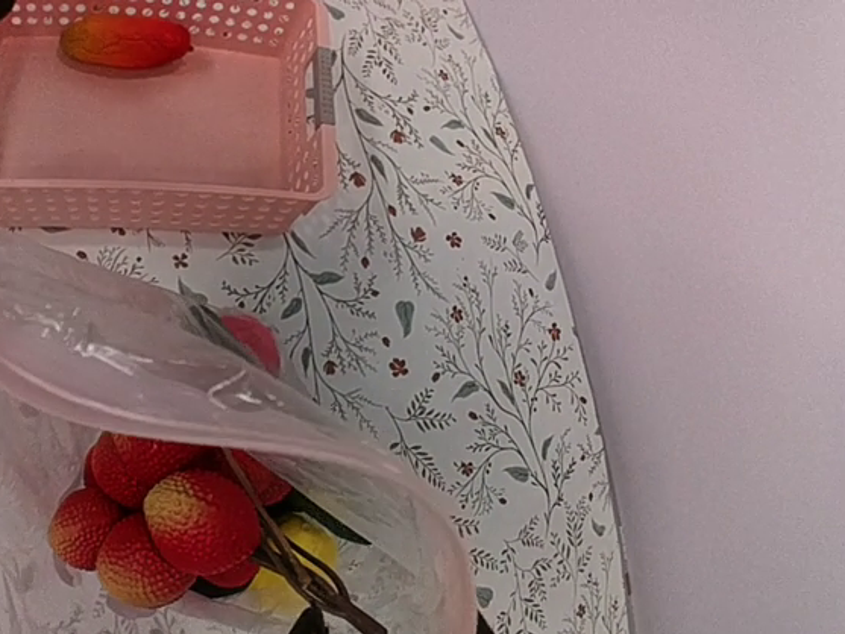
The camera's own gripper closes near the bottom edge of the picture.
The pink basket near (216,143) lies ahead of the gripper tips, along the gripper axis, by 0.362 metres.
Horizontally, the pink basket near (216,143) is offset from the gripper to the left.
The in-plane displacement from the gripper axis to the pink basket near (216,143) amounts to 0.135 metres to the left and 0.085 metres up.
